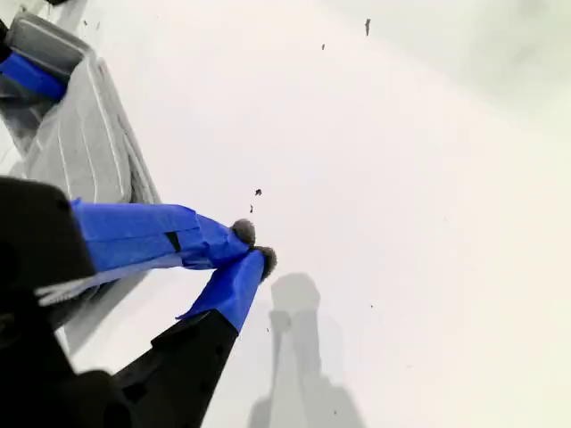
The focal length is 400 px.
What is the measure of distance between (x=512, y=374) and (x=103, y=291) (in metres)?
0.201

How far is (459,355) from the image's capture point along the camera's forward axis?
0.117 m

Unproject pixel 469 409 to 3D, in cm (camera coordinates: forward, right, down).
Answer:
(11.1, 5.0, 5.4)

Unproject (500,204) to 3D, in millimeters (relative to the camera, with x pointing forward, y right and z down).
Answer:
(124, 65, -3)

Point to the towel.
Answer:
(85, 147)

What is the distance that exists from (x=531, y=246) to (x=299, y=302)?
0.079 meters

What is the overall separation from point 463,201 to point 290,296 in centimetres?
7.1

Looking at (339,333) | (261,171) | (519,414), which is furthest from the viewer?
(261,171)

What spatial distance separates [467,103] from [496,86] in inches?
0.40

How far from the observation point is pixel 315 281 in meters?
0.153

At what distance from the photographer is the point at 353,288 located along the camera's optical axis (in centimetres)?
14.3

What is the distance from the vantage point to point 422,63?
0.159 m

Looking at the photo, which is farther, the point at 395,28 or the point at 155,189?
the point at 155,189

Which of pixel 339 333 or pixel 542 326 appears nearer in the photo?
pixel 542 326

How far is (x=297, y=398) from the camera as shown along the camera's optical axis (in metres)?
0.141

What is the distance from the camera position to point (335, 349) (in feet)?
0.456

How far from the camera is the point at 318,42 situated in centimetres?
19.8

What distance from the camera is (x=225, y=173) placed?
202 millimetres
